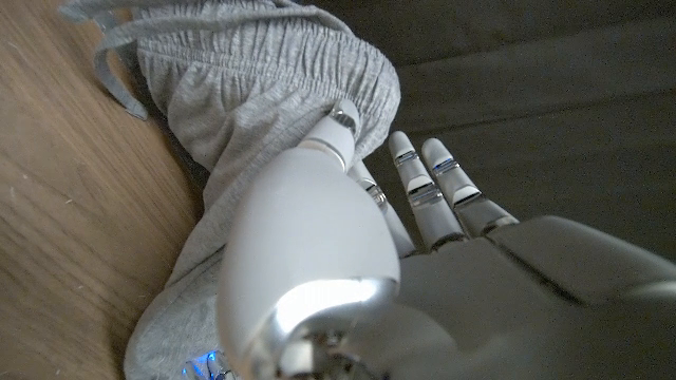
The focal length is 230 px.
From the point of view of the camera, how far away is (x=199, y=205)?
24.4cm

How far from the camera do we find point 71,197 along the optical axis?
15.4 centimetres

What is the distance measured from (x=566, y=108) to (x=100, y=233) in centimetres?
66.4

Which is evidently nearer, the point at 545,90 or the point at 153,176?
the point at 153,176

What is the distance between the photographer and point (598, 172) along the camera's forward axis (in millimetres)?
471

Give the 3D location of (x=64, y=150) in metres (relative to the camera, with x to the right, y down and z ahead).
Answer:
(-0.178, -0.030, 0.152)

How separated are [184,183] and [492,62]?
1.594 ft

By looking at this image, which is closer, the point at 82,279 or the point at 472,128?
the point at 82,279

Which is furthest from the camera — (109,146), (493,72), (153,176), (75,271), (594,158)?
(594,158)

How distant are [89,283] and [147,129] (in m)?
0.12

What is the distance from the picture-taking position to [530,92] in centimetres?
41.7

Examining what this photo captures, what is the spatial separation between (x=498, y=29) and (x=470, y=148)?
0.603ft

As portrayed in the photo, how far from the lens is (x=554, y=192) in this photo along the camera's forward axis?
50.0cm

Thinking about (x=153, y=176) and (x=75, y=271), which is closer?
(x=75, y=271)

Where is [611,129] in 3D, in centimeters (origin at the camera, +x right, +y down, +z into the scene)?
(50.7, -12.3, 43.6)

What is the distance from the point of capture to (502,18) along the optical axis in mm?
366

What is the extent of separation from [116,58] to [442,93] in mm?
438

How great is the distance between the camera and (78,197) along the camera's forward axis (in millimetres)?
157

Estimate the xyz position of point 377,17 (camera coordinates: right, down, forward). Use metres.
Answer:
(0.061, -0.266, 0.368)

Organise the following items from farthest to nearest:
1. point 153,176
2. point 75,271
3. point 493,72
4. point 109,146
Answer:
1. point 493,72
2. point 153,176
3. point 109,146
4. point 75,271

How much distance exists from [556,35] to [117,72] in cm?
57.7

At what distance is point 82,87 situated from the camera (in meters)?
0.16

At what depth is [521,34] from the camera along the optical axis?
1.235 feet
